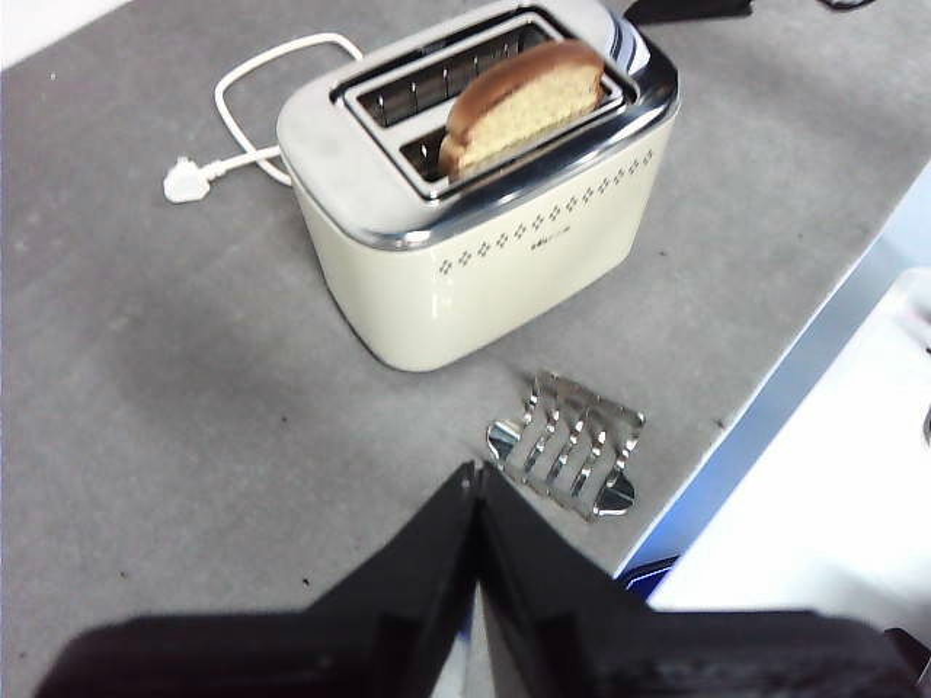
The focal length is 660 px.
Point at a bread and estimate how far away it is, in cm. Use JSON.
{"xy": [547, 86], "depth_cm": 38.2}
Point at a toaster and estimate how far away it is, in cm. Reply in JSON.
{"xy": [438, 262], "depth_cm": 38.3}
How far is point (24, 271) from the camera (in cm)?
56.6
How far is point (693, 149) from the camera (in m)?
0.640
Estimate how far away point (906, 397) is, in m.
0.514
